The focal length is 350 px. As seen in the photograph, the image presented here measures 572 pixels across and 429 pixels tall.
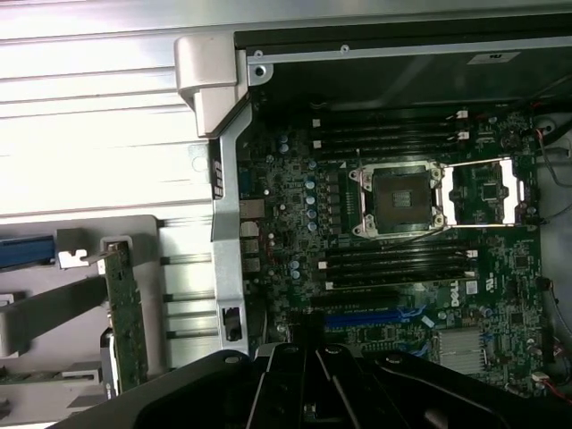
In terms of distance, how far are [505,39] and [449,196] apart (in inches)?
6.19

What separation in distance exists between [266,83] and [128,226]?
23.8 cm

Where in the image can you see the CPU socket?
[399,199]

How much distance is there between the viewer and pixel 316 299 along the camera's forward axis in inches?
13.87

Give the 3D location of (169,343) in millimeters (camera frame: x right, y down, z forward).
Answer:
(-124, 133, 374)

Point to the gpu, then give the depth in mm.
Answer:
(128,316), 315 mm

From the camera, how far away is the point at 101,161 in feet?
1.209

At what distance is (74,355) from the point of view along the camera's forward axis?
1.200 feet

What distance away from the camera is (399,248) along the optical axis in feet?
1.159

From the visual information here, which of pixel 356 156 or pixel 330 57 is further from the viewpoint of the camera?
pixel 356 156

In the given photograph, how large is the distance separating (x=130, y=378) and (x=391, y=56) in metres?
0.324

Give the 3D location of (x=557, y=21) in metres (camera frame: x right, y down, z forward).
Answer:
(0.162, -0.118, 0.208)

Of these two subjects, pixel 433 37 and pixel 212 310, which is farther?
pixel 212 310

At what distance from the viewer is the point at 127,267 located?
0.322 meters

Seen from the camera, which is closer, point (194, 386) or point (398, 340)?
point (194, 386)

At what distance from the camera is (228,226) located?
20.9 cm

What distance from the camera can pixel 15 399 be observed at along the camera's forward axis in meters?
0.365

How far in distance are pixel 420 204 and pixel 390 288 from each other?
0.090 m

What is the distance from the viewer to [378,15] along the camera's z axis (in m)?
0.364
